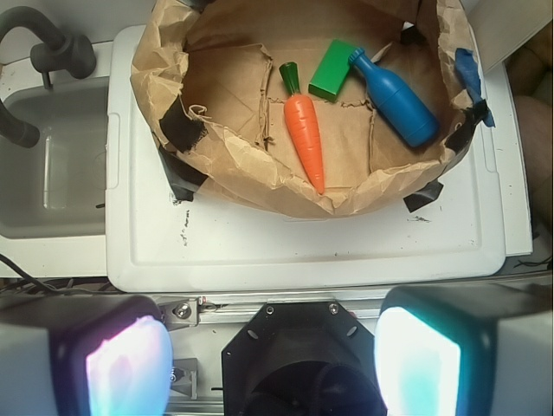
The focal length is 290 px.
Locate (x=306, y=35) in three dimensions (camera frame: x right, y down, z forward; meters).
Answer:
(0.047, -0.189, 0.296)

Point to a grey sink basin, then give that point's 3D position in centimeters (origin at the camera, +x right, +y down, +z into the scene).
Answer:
(52, 173), at (-27.5, -5.0, 35.6)

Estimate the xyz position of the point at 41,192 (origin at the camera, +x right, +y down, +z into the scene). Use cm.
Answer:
(-28.4, -2.5, 34.9)

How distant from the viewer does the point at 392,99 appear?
26.6 centimetres

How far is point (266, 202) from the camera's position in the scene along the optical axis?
0.607ft

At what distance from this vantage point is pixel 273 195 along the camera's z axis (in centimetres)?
17.7

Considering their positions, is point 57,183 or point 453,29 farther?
point 57,183

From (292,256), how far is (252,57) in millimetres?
212

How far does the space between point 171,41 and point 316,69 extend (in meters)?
0.148

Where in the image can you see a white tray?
(304, 251)

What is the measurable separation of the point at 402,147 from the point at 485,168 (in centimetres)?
9.9

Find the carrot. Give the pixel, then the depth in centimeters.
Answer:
(305,137), 27.2 centimeters

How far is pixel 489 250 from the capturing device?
279 millimetres

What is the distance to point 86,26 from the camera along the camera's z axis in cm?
31.1

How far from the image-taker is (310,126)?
271mm

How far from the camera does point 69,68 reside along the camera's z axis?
32.0 centimetres

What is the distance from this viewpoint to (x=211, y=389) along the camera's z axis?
0.950 feet

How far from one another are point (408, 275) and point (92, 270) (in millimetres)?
339
